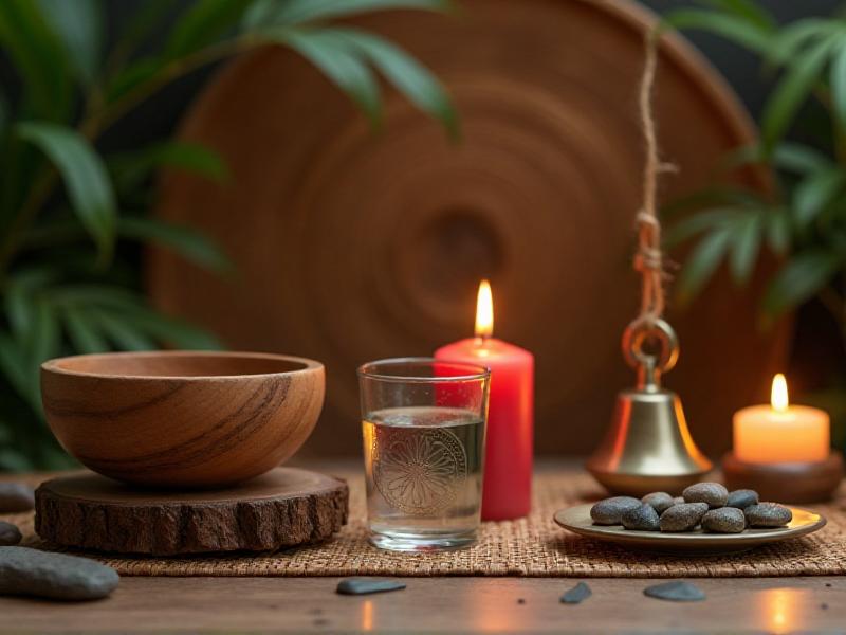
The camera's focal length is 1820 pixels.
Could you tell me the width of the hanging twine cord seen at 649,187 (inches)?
0.3 in

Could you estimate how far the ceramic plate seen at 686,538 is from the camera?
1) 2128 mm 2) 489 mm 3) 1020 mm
3

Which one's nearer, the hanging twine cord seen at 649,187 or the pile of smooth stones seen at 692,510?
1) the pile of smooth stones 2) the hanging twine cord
1

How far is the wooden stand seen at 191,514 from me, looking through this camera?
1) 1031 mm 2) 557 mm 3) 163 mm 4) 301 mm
1

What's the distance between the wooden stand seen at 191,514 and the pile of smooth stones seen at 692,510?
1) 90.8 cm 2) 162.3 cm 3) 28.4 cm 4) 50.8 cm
3

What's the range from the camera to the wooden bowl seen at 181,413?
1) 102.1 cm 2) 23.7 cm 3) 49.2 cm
1

